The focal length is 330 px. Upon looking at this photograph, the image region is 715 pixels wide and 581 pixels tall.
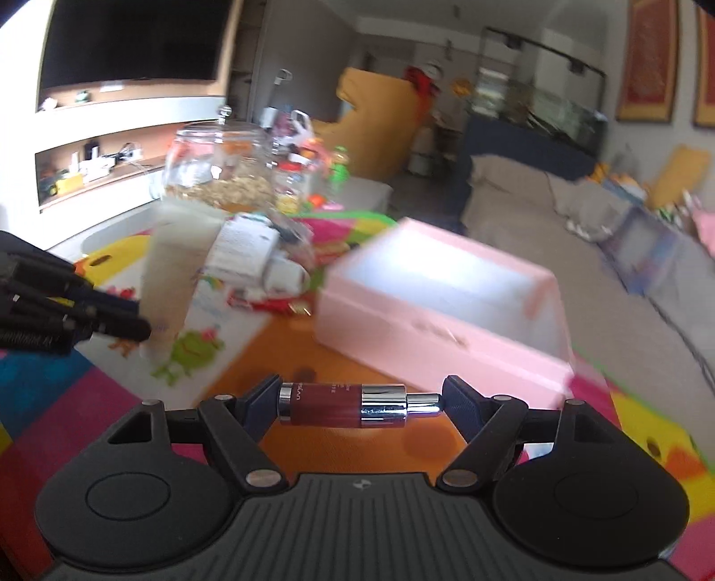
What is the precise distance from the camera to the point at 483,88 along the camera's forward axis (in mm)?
1863

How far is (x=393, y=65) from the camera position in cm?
462.3

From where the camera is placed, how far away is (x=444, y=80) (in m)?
4.510

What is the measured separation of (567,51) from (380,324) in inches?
162.09

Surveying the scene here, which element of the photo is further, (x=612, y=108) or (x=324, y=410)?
(x=612, y=108)

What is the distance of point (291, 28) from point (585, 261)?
3.619 m

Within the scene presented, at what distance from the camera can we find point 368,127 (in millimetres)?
1827

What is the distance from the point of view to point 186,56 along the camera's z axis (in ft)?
5.590

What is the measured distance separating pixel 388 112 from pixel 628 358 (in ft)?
5.956

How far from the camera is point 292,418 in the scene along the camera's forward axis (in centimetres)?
11.4

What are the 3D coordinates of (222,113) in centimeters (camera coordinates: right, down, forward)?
(-31.2, -41.9, 61.0)

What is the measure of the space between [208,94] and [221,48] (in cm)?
43.0

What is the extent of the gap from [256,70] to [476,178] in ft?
7.642

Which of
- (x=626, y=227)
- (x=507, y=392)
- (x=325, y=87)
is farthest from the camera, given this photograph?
(x=325, y=87)

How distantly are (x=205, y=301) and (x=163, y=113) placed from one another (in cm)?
237.2

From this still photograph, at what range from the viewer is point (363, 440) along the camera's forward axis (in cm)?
20.4

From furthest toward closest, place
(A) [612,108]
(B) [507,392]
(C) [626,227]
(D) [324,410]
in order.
(A) [612,108] > (C) [626,227] > (B) [507,392] > (D) [324,410]

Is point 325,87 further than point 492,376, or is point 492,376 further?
point 325,87

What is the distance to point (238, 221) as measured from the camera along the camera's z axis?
1.139ft

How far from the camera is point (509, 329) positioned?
0.346 m

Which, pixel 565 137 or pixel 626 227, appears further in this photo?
pixel 565 137

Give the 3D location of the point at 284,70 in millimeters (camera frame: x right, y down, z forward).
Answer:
(-843, -2515, 2935)

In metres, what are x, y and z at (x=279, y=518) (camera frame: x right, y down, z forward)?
(-0.013, 0.035, 0.045)
